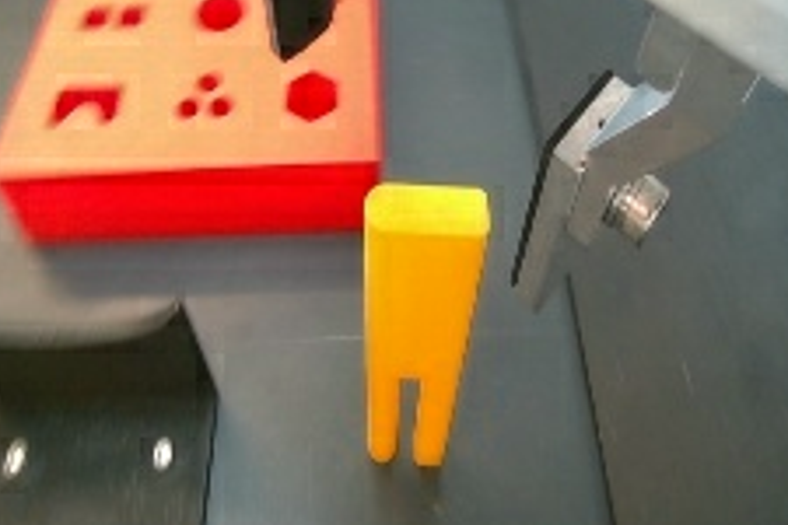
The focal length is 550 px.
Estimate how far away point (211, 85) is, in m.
0.358
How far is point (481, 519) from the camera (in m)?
0.278
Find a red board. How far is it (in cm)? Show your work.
Pixel: (152, 99)
Endpoints: (26, 70), (376, 70)
Span in pixels = 376 − 26 = 350 px
Actual span ≈ 22.9 cm
Distance from the camera = focal length × actual span / span in pixels = 550 × 22.9 / 350 = 36.0 cm
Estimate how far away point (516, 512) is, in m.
0.279
